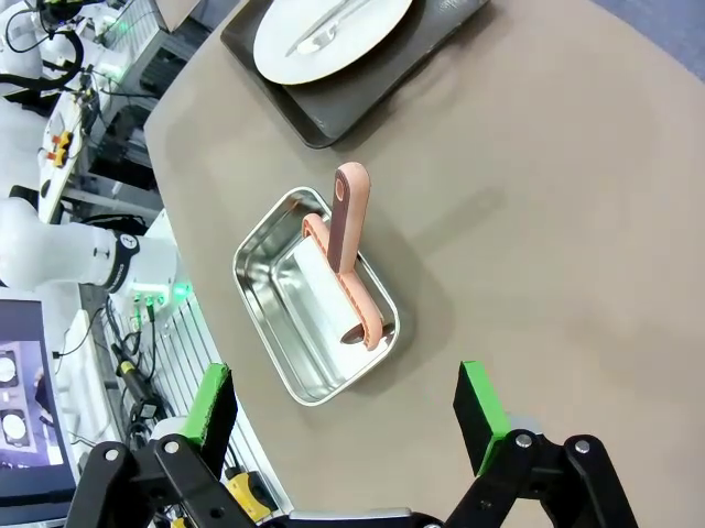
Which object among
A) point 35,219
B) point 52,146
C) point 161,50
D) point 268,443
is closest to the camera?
point 268,443

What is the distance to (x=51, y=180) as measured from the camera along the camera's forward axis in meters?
1.548

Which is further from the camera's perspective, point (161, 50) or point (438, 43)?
point (161, 50)

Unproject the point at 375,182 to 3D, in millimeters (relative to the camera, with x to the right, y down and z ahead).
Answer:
(20, -90, 395)

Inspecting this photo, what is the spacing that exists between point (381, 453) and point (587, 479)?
296 millimetres

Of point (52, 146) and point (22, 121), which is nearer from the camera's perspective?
point (52, 146)

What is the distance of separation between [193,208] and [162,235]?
11.96 inches

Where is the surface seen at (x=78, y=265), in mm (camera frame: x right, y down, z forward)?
(-490, -10, 593)

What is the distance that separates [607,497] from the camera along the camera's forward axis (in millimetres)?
69

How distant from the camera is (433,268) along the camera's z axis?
35.0cm

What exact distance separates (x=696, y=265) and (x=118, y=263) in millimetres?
829

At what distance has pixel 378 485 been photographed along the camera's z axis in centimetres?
34.1

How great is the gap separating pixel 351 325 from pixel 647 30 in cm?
42.9

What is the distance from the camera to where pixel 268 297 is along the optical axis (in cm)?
41.3

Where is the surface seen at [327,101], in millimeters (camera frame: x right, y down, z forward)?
(-32, -200, 443)

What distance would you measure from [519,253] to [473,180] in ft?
0.259

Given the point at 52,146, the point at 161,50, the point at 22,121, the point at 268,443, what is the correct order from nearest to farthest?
the point at 268,443 → the point at 161,50 → the point at 52,146 → the point at 22,121

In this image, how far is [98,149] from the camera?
151.7 cm

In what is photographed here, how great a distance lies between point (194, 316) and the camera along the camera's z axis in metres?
0.731

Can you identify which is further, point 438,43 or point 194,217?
point 194,217

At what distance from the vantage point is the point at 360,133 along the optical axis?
0.414m

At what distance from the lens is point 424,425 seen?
1.083 feet

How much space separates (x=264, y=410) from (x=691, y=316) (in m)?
0.428
